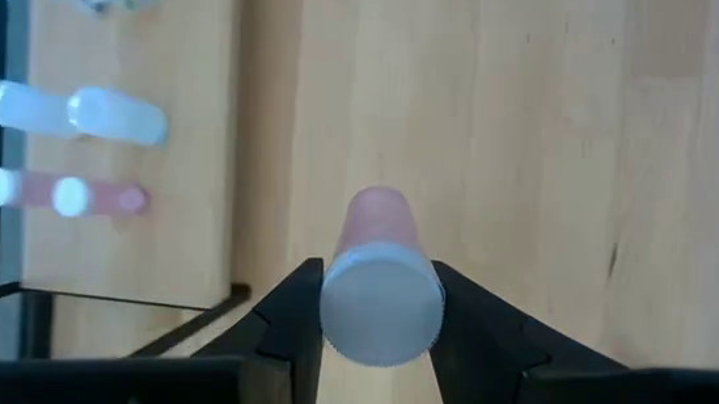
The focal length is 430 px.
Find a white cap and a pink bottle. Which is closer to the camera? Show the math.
White cap: at (381, 302), depth ≈ 8.5 cm
Pink bottle: at (81, 197), depth ≈ 27.6 cm
Comparison: 8.5 < 27.6
Closer: white cap
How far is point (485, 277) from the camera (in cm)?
31.2
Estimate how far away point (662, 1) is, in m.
0.28
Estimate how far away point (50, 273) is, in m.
0.36
